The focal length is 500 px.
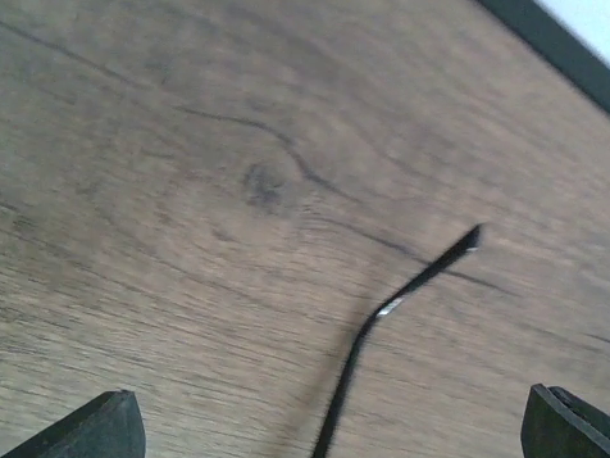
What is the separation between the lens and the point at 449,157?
0.562 ft

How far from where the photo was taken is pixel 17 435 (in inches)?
4.82

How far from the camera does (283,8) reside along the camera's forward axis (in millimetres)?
147

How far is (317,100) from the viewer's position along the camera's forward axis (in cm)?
15.1

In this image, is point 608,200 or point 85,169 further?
point 608,200

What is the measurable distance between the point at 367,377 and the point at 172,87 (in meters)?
0.105

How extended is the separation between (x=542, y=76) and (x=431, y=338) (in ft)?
0.358

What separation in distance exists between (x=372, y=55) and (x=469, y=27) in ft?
0.140

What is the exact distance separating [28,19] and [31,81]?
0.047 ft

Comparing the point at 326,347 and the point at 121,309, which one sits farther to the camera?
the point at 326,347

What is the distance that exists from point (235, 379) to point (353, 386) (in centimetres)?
3.9

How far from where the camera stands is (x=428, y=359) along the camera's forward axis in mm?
170

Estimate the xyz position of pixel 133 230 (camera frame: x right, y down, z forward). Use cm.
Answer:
(-4.4, 0.0, 13.2)

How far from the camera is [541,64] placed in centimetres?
18.8

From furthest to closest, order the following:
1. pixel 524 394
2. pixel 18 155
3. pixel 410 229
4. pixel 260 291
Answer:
pixel 524 394 > pixel 410 229 > pixel 260 291 > pixel 18 155

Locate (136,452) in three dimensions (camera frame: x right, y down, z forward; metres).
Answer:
(-0.031, 0.041, 0.094)

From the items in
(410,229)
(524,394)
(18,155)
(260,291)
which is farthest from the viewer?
(524,394)

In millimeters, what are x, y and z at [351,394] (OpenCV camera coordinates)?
(15, 53, 159)

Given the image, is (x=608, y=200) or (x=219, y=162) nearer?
(x=219, y=162)

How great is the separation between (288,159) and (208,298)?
0.151 feet

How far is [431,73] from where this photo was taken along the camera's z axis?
0.168 metres

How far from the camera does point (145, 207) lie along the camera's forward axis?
13.3 cm

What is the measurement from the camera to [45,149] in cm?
12.4
